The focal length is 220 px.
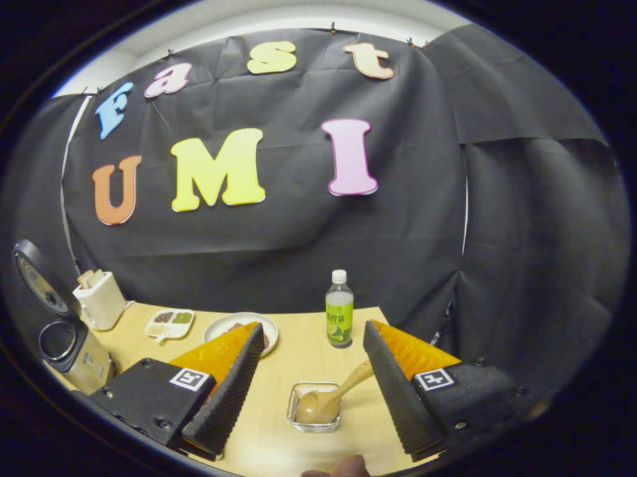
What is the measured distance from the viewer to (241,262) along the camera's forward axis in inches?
27.83

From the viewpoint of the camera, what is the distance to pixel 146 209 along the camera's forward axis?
2.002ft

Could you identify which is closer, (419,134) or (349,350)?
(349,350)

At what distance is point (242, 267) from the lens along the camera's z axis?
711mm

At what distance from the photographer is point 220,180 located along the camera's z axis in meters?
0.659

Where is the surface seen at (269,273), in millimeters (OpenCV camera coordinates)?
(-174, 139, 726)

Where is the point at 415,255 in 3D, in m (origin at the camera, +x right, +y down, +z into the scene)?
(0.359, 0.069, 0.724)

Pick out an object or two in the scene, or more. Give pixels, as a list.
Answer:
- plate (221, 328)
- chopstick holder (314, 407)

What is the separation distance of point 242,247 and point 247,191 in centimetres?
22.0

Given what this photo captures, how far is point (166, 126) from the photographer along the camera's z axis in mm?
556

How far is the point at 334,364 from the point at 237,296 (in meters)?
0.490

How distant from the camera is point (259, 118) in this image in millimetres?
628

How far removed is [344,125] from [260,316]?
2.472 feet

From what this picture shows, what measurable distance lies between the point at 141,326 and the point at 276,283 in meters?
0.529

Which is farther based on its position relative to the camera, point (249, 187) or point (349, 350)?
point (249, 187)

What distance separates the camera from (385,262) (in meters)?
0.733

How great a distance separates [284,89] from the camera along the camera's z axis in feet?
1.979

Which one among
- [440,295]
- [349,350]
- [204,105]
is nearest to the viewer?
[349,350]
